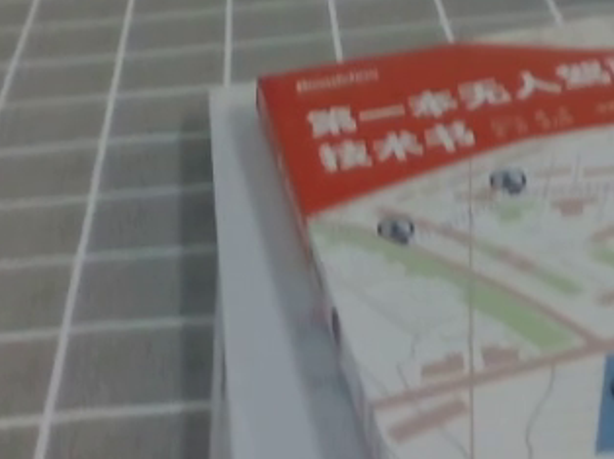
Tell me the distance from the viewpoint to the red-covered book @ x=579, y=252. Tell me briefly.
Close to 13 in.
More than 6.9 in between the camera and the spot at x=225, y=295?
yes
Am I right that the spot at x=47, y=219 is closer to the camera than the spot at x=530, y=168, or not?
no
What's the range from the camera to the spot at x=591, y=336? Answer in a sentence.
I'd estimate 12 in.
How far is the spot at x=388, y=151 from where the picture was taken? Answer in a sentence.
That's 15 in.
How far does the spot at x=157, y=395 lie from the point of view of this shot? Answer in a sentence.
It's about 14 in away.
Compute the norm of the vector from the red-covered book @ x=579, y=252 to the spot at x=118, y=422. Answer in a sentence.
The distance is about 5 in.
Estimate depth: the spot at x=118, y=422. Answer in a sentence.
Its depth is about 13 in.
